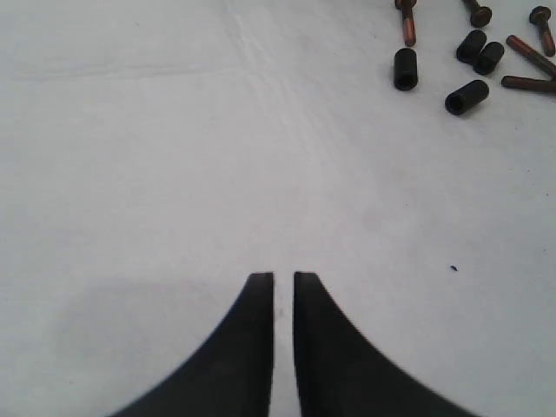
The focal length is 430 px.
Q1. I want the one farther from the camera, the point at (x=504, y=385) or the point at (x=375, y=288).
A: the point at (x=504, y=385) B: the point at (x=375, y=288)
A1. A

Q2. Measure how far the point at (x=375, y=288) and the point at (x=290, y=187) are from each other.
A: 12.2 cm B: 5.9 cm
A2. B

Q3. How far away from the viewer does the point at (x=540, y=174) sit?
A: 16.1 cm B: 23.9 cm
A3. B

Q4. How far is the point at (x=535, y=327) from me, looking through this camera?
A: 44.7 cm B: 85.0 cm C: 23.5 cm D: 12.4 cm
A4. C

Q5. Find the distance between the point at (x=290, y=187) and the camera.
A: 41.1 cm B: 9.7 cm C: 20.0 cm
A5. C

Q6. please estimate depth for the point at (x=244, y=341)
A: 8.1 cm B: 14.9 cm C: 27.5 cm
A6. A

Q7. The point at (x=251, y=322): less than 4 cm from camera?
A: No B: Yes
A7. A

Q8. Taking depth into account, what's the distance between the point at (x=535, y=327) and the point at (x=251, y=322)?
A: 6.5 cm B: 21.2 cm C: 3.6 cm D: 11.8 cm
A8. B

